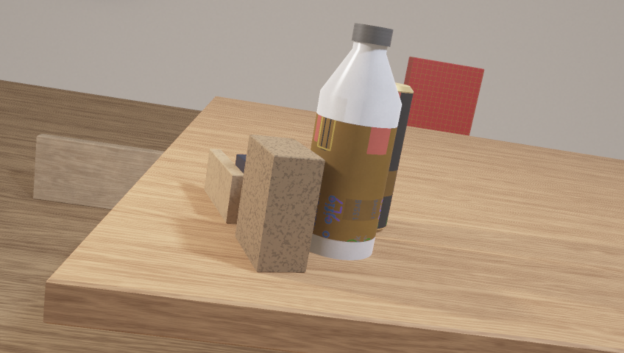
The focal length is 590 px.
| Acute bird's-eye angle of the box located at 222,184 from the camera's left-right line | 69° |
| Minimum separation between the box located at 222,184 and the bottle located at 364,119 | 0.050 m |
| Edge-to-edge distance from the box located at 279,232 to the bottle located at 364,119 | 0.013 m |
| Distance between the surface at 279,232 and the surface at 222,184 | 0.126 m |
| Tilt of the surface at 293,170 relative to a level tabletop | 90° |
